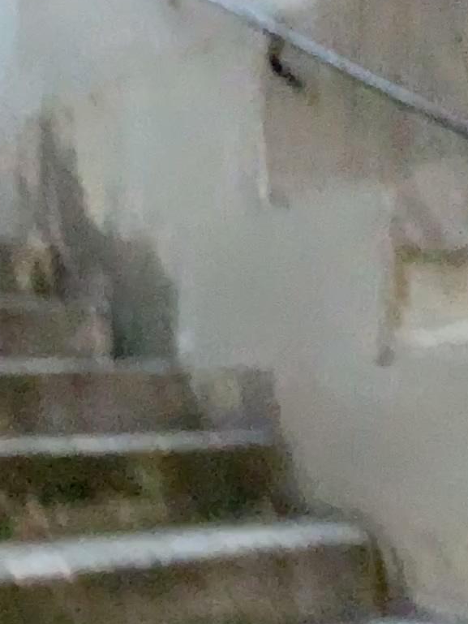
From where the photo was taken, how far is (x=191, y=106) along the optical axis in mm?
2918

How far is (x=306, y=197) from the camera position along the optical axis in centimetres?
259

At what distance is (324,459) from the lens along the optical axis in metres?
2.53

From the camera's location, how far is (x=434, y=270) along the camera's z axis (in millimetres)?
2335

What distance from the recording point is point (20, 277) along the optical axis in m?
3.18

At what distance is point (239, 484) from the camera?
2663mm

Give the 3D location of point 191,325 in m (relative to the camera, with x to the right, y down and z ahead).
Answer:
(-0.10, 0.03, 2.90)

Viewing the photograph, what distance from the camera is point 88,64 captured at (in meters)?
3.27

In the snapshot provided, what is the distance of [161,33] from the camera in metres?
3.02

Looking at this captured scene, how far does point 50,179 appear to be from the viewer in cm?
336
